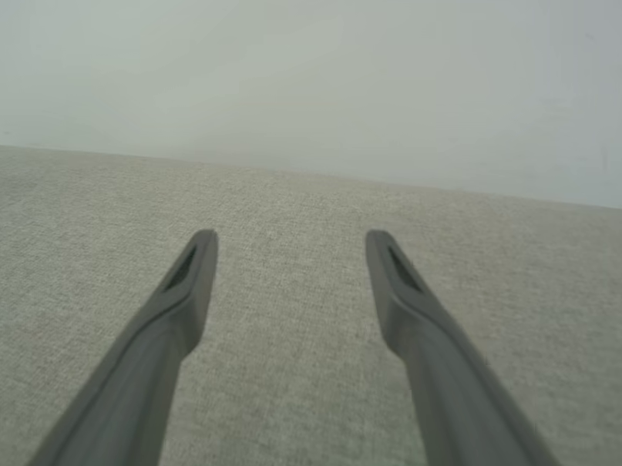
So how far is pixel <558, 215> from the pale wall @ <288, 62> (centimeters)? -> Approximately 33.9 cm
Compare the pale wall @ <288, 62> with pixel <286, 200>: which one is closer to the camera? -> Pixel <286, 200>
Quick one: how much further out is pixel <435, 156> than pixel <558, 215> (centimeters)? -> Approximately 21.2 cm
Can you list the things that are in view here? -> There are two gripper fingers, a speckled gray-beige surface and a pale, plain background.
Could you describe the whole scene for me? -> Two dark gray gripper fingers reach in from the bottom of the view, spread apart with nothing between them. Beyond them is a plain, speckled gray-beige surface that meets a pale, blank background along a slightly tilted edge.
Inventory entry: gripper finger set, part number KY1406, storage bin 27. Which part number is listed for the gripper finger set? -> The part number listed is KY1406.
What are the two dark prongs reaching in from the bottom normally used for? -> Gripping and picking up objects.
